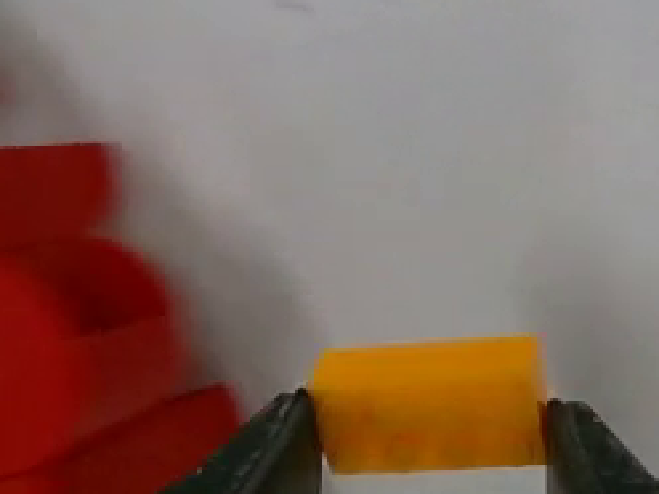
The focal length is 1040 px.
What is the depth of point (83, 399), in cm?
17.7
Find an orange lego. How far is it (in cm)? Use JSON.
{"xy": [453, 402], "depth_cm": 14.0}
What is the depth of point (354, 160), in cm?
20.4
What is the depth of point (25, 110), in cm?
21.9
